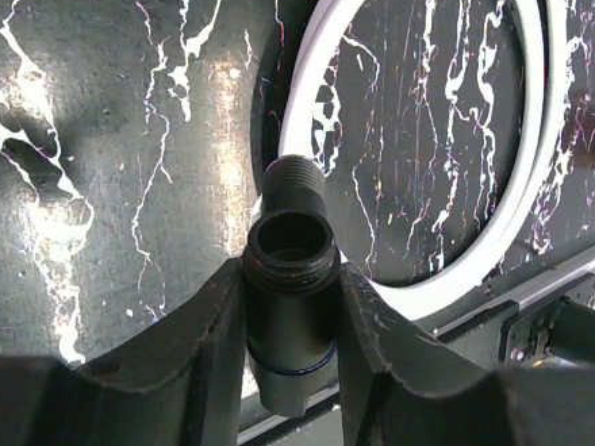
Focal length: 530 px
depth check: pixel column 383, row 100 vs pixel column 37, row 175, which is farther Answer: pixel column 383, row 100
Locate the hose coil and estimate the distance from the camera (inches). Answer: column 315, row 75, 11.1 inches
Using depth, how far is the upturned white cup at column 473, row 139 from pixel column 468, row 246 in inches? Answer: This image doesn't seem to have an upturned white cup in it.
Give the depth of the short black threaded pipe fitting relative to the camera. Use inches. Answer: roughly 4.7 inches
